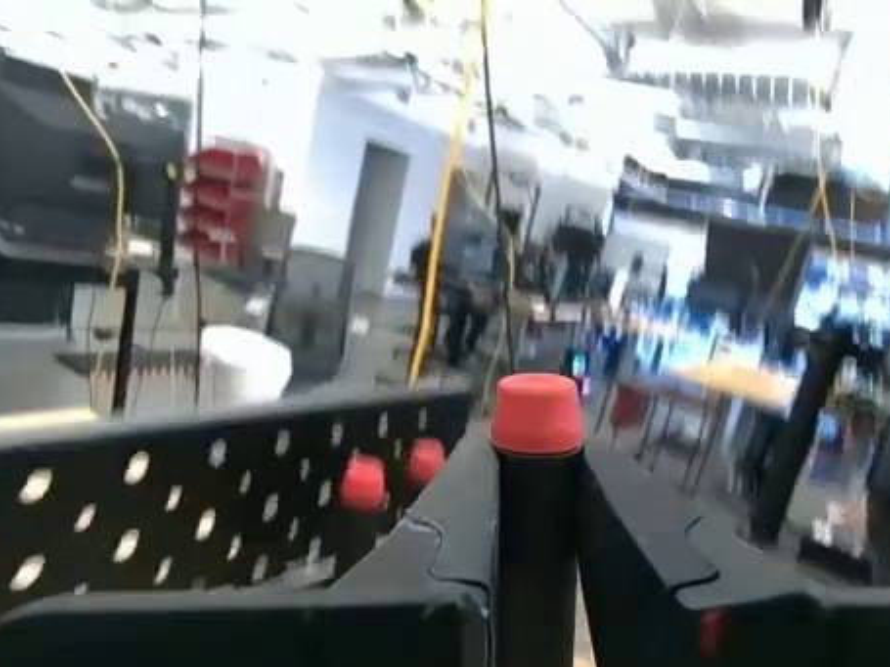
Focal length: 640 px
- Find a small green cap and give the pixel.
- Can't see any small green cap.
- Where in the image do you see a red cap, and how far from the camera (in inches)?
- [536, 415], 3.8 inches
